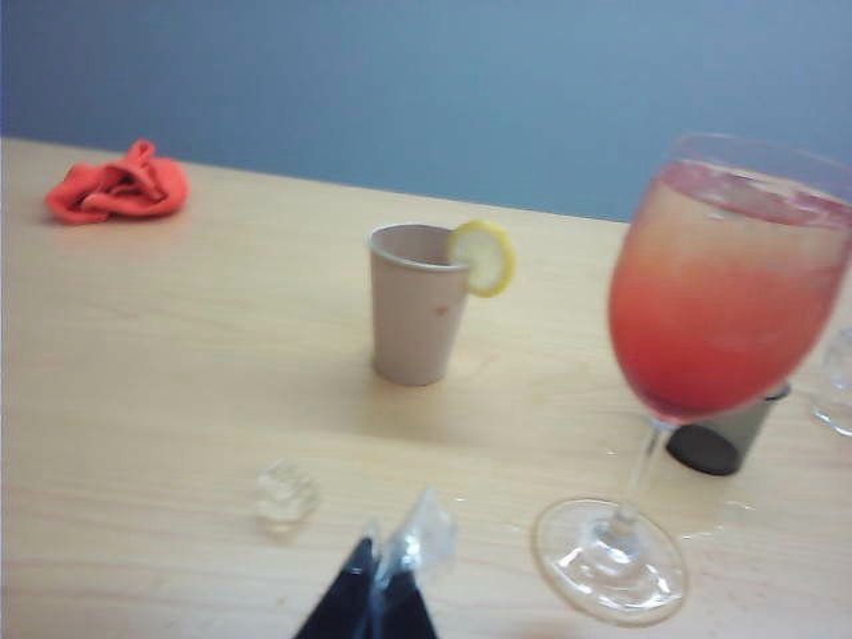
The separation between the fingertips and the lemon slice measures 283 mm.
